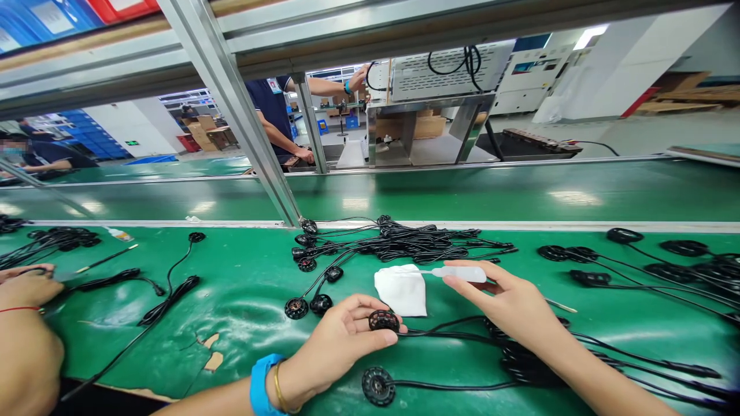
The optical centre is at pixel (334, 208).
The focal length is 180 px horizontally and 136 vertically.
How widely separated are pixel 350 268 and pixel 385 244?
0.10m

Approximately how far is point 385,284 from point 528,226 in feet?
1.34

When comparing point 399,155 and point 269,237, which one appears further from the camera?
point 399,155

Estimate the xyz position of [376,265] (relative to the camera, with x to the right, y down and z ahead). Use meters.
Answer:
(0.090, 0.161, 0.385)

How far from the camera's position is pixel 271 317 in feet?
1.03

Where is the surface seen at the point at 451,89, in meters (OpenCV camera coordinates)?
(0.389, -0.517, 0.598)

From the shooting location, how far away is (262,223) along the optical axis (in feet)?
1.85

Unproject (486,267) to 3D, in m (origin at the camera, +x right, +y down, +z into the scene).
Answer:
(0.203, 0.105, 0.241)

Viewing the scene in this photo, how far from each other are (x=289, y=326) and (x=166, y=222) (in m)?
0.67

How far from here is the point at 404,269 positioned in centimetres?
34.9

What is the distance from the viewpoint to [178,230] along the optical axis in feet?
2.02

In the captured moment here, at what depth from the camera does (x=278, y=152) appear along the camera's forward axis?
49.27 inches

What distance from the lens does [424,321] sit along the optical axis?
11.19 inches

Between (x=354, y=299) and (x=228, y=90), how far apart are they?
1.440 feet

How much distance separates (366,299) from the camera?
0.26m

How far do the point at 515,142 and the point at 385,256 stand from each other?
129.4 cm

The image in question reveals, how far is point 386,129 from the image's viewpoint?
1.17 meters

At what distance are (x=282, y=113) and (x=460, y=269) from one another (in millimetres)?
1303

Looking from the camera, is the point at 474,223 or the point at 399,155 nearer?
the point at 474,223

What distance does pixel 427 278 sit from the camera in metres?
0.34
